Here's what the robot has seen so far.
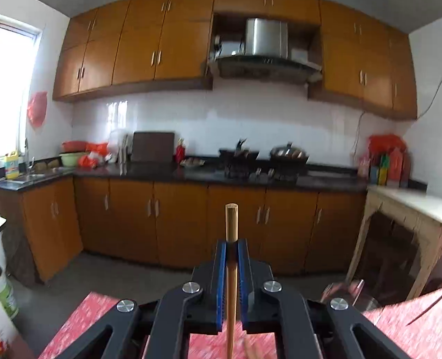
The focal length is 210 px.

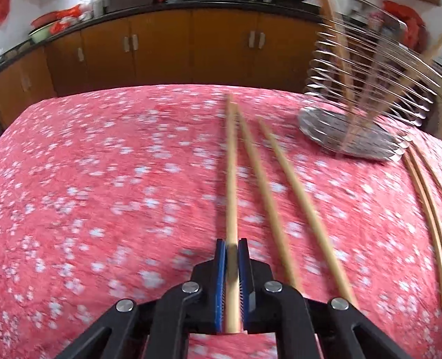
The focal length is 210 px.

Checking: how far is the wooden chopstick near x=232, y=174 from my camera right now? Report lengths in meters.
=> It's about 0.17m away.
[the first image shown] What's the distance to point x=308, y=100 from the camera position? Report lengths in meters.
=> It's roughly 1.76m from the lens.
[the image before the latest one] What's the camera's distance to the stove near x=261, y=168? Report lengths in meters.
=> Close to 1.62m.
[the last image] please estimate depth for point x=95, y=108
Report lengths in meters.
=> Estimated at 0.25m.
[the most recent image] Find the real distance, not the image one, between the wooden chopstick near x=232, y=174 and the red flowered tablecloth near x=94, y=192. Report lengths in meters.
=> 0.12m or so.
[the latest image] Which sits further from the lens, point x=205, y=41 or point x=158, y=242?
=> The more distant is point x=205, y=41.
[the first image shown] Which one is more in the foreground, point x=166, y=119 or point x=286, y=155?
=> The nearer one is point x=286, y=155.
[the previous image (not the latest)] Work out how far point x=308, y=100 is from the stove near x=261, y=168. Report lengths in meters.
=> About 0.84m.
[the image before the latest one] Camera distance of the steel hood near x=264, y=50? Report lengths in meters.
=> Roughly 1.43m.
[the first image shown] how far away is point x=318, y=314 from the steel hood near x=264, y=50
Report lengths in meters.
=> I'd say 1.75m.
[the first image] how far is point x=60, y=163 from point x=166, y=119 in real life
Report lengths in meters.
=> I'd say 1.22m.
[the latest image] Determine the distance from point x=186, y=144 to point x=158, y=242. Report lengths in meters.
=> That's roughly 0.10m.
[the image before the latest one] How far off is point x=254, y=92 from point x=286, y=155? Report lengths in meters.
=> It comes to 0.70m.
